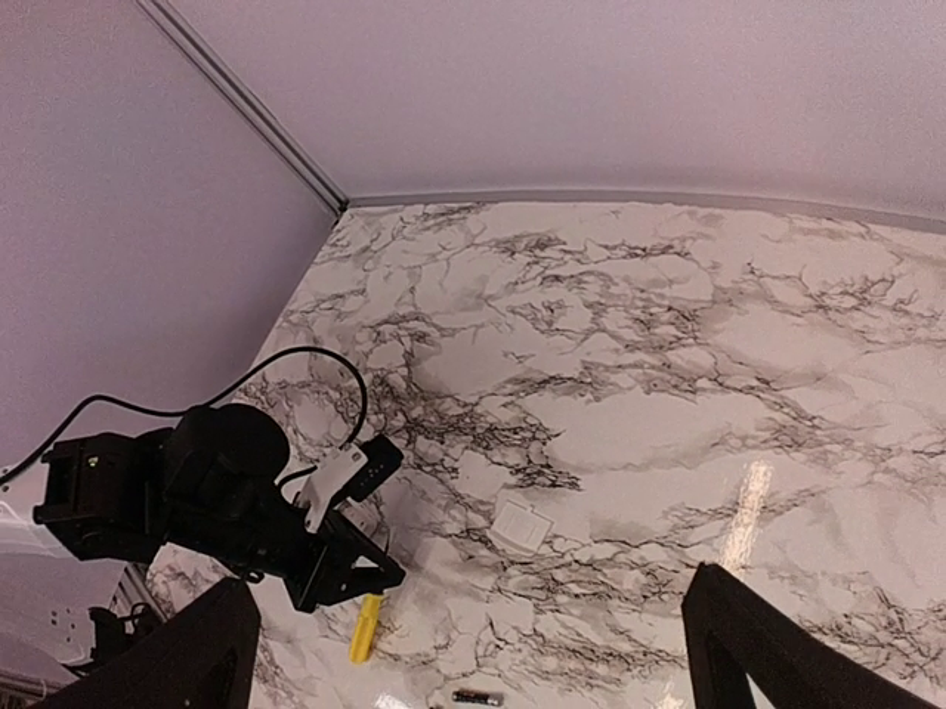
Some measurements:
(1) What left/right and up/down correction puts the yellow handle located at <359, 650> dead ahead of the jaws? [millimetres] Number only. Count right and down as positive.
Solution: [-94, 335]
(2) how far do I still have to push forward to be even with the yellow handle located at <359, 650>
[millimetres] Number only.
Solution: 178
